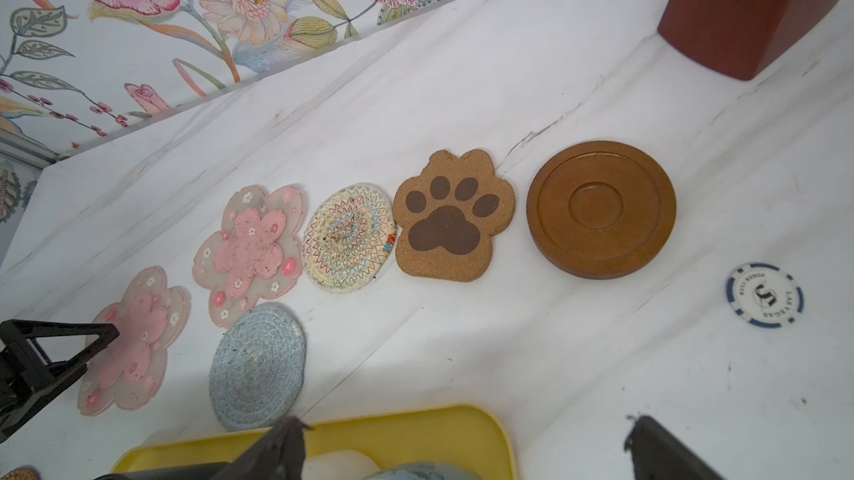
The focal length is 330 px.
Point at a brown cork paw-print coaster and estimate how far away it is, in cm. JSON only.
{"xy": [453, 205], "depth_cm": 30.4}
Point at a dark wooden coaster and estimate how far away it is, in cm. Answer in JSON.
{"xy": [602, 201], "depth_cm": 26.4}
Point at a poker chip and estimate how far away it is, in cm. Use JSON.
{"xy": [764, 294], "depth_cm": 21.7}
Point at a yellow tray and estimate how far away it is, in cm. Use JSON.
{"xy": [460, 436], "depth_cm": 23.9}
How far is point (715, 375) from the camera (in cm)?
21.1
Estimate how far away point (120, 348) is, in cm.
37.6
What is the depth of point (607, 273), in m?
0.243
